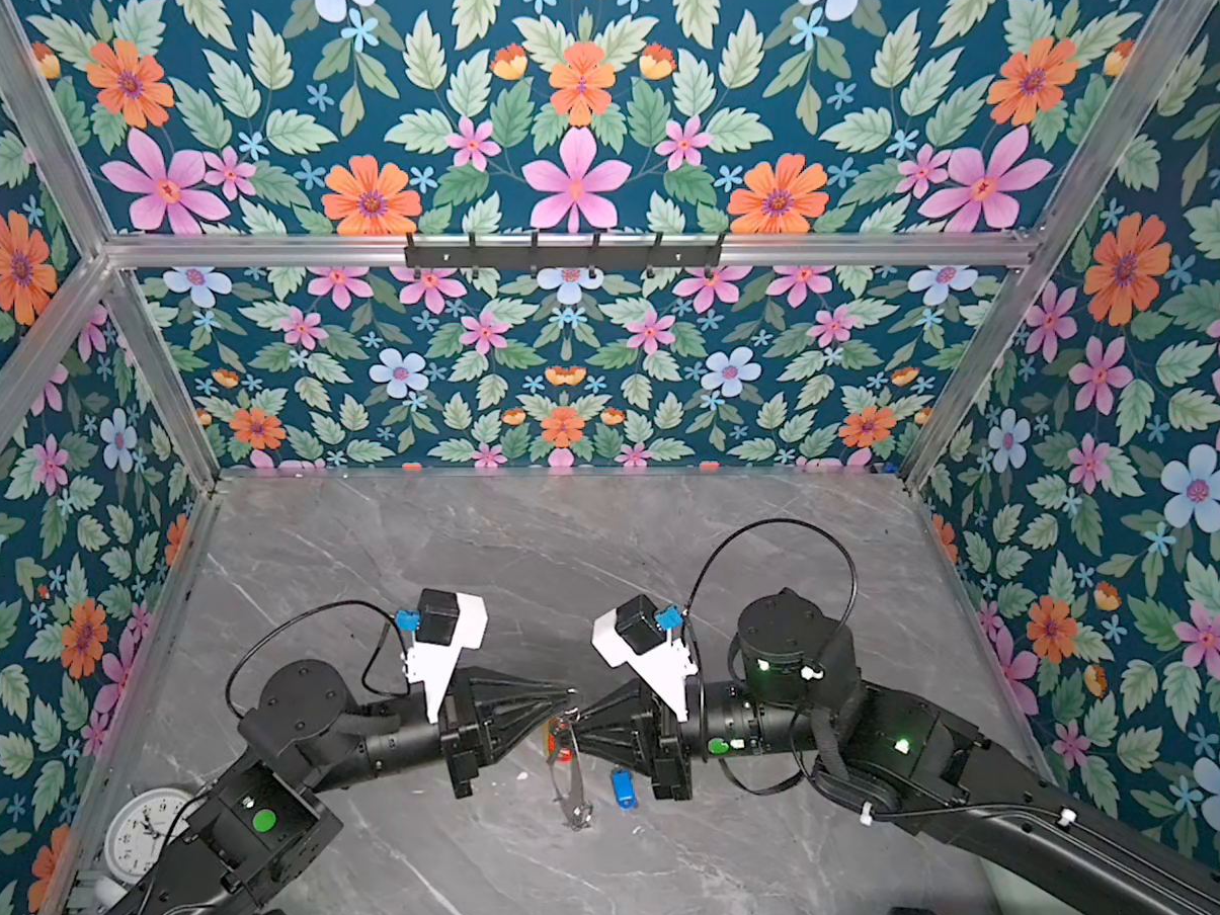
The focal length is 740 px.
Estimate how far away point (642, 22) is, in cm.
76.5
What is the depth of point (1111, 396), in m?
0.863
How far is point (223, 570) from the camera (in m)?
1.107
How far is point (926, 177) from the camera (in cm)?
89.7
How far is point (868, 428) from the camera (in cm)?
120.5
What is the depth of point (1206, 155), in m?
0.743
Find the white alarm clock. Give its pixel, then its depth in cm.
(148, 822), 83.6 cm
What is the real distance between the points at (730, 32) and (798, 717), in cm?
70.4
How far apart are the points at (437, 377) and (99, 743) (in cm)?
68.9
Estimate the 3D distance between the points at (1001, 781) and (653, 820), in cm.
47.0
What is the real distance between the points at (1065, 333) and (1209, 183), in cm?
22.0
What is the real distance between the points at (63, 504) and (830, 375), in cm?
107.5
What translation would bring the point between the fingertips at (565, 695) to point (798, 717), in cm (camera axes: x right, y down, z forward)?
15.5, -0.1, -7.5
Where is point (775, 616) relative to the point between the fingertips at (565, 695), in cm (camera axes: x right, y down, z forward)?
13.9, -7.0, -7.5
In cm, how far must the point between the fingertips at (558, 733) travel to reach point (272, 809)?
22.3
